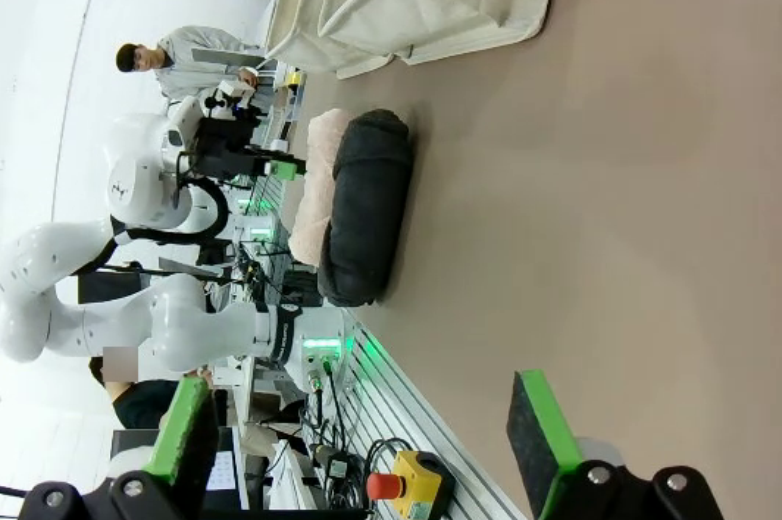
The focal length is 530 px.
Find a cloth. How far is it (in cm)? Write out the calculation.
Pixel: (327, 130)
Edge pixels: (299, 261), (333, 109)
Size in pixels = √((333 - 299)² + (261 - 109)²) = 156 px
Real size ≈ 21.4 cm
Depth = focal length × real size / size in pixels = 530 × 21.4 / 156 = 72.7 cm
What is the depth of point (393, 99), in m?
0.66
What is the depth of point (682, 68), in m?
0.24
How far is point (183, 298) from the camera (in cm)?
101.0
